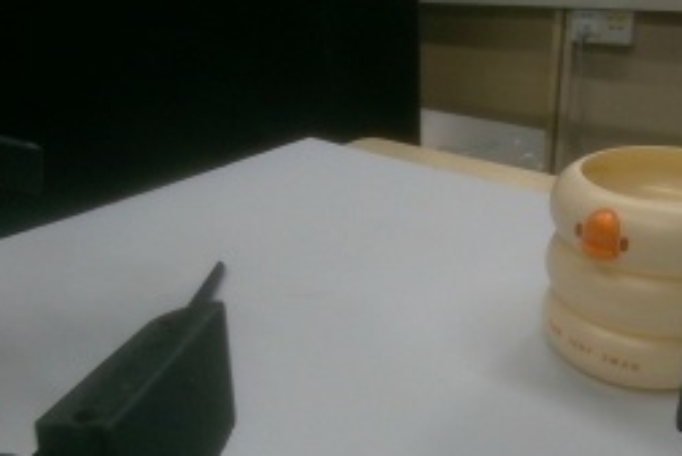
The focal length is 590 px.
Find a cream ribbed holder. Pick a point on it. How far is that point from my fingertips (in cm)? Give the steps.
Where the fingertips would meet: pixel (446, 325), depth ≈ 11.2 cm
Cream ribbed holder: pixel (664, 211), depth ≈ 24.6 cm
Ahead = object depth - fingertip depth = 24.6 - 11.2 = 13.4 cm
Right of the fingertips ≈ 10.2 cm
Down from the fingertips ≈ -4.0 cm
Straight-line distance = √(ahead² + right² + down²) = √(13.4² + 10.2² + (-4.0)²) = 17.3 cm
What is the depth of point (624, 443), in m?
0.263
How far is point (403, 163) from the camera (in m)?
0.608
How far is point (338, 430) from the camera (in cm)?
28.3
